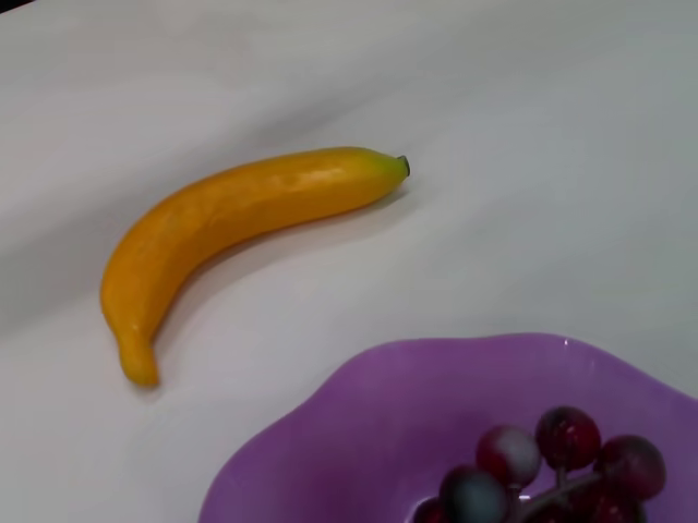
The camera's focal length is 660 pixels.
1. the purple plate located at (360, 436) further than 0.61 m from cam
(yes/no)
no
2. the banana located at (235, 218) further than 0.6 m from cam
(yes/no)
no
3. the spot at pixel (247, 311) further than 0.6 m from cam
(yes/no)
no
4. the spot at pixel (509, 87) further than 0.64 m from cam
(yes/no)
no
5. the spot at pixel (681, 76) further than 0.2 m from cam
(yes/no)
yes
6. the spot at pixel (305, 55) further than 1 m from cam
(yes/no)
no
